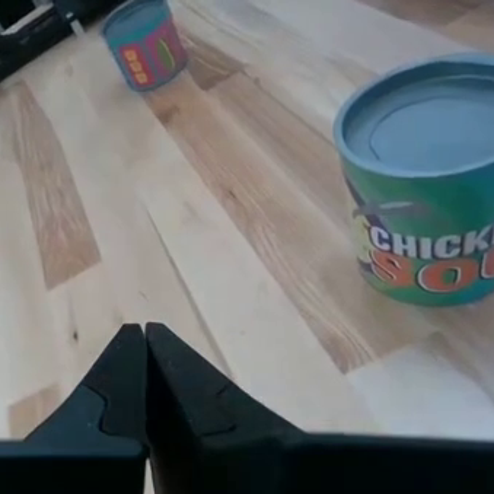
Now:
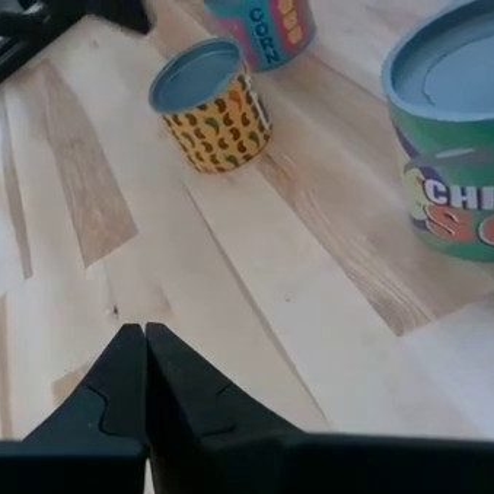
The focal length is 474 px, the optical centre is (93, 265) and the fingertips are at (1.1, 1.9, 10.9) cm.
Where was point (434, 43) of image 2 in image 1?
[381, 101]
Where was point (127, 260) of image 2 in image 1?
[90, 286]
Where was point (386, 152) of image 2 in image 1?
[336, 195]
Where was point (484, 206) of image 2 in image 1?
[422, 255]
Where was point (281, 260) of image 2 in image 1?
[239, 295]
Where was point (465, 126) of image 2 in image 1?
[406, 181]
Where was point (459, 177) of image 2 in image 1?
[400, 226]
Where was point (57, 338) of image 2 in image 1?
[16, 362]
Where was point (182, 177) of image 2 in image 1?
[148, 208]
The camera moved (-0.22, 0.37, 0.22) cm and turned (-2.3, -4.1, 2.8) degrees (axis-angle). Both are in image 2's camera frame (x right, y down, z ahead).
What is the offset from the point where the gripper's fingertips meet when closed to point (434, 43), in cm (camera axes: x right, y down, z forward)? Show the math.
Same point in image 1: (381, 101)
Lens distortion: small
Corrected for the turn = (381, 101) rotated by (2.3, 4.1, -2.8) degrees = (425, 55)
Shift in y = 55 - 43 = 12 px
Pixels from centre = 55 - 265 = -210 px
Depth = (focal length × move down - pixels from centre × move ahead) / shift = (474 × 0.37 - (-210) × 0.22) / 12 = (175.38 - (-46.2)) / 12 = 221.58 / 12 = 18.5 cm
Right of the camera ≈ 13.5 cm
Down from the camera ≈ -8.8 cm
From the fingertips = (right, down, depth) - fingertips = (13.5, -8.8, 18.5) - (1.1, 1.9, 10.9) = (12.4, -10.7, 7.6) cm
Between the fingers? no
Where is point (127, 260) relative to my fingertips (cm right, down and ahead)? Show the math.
Same point in image 1: (90, 286)
Lens distortion: small
Corrected for the turn = (90, 286) rotated by (2.3, 4.1, -2.8) degrees = (125, 266)
Shift in y = 266 - 260 = 6 px, too small to triangulate
Depth ≈ 32.1 cm
Right of the camera = (x - centre x) × depth / focal length = (127 - 93) × 32.1 / 474 = 2.3 cm
Down from the camera = (y - centre y) × depth / focal length = (260 - 265) × 32.1 / 474 = -0.3 cm
From the fingertips = (right, down, depth) - fingertips = (2.3, -0.3, 32.1) - (1.1, 1.9, 10.9) = (1.2, -2.2, 21.2) cm
Between the fingers? no
